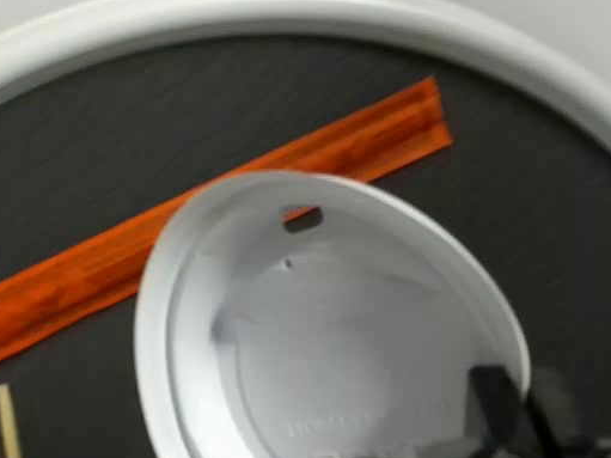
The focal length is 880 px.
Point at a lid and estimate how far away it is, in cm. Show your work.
Position in the image: (335, 318)
Edges: (138, 385), (488, 274)
Span in pixels = sqrt((488 - 138)**2 + (385 - 274)**2) = 367 px
Actual span ~ 7.5 cm
Distance = focal length * actual span / span in pixels = 880 * 7.5 / 367 = 18.0 cm
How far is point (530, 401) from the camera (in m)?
0.15
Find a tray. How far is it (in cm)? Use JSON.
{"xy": [274, 6], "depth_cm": 30.2}
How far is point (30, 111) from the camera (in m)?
0.29
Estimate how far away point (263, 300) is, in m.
0.18
